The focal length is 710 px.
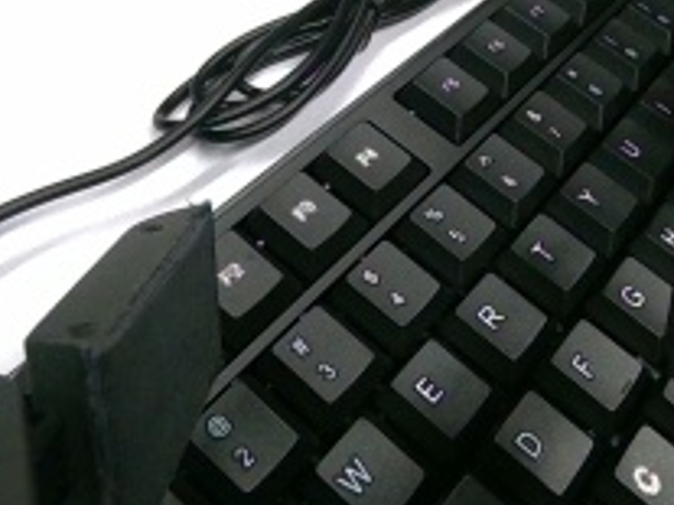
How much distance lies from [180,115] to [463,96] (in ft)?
0.23

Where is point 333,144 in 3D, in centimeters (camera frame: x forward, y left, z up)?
(14.7, 0.0, 2.3)

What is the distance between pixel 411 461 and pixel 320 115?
0.306ft

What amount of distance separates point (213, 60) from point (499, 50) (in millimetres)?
72

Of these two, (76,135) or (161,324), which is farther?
(76,135)

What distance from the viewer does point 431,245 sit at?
13.8 centimetres

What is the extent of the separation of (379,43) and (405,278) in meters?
0.09

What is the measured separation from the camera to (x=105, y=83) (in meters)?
0.18

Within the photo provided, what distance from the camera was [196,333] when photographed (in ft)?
0.31

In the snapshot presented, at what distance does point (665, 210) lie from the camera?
0.15 m

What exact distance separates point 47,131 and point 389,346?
98 millimetres

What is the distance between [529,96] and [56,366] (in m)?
0.13

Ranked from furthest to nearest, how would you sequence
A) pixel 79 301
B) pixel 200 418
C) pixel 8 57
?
pixel 8 57
pixel 200 418
pixel 79 301

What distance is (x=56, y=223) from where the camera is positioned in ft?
0.52

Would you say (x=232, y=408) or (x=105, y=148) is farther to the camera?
(x=105, y=148)

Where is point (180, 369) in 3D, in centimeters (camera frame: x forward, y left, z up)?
(9.0, 1.9, -1.4)

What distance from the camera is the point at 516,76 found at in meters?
0.16

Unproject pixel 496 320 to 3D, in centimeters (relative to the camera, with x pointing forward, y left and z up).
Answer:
(13.1, -3.0, -1.3)

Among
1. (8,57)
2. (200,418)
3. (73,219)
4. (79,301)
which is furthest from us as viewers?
(8,57)

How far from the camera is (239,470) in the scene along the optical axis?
114mm

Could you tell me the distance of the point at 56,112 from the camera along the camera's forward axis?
0.563ft

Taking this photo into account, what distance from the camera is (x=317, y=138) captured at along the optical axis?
15.1cm
